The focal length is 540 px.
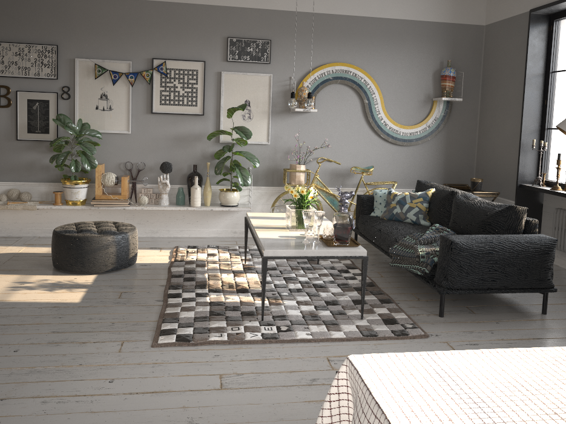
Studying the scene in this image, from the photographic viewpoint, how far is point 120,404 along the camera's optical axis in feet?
8.65

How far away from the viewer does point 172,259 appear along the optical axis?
5156 millimetres

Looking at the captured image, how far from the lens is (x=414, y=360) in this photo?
1.36 metres

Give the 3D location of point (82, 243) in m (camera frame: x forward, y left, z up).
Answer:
(4.55, 1.68, -0.26)

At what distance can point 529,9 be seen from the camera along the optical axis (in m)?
5.45

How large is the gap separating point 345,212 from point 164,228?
3.00 metres

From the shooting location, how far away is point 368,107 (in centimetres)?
624

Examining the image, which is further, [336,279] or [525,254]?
[336,279]

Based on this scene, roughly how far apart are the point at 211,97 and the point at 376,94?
6.35 feet

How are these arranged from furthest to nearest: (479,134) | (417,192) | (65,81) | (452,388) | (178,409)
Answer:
(479,134)
(65,81)
(417,192)
(178,409)
(452,388)

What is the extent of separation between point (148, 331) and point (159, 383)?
0.70 metres

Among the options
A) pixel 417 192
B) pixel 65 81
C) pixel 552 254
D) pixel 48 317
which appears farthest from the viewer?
pixel 65 81

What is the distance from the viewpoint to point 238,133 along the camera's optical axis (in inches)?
225

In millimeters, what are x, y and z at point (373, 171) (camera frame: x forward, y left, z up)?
(6425, -1088, 490)

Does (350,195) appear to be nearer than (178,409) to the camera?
No

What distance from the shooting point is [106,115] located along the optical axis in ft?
19.1

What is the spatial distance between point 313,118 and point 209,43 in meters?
1.45

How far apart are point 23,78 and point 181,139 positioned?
177cm

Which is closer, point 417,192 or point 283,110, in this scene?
point 417,192

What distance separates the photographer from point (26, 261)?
496 centimetres

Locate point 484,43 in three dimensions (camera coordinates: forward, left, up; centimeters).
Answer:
(634, -245, 204)

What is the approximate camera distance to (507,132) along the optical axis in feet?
19.3

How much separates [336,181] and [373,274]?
1731 mm
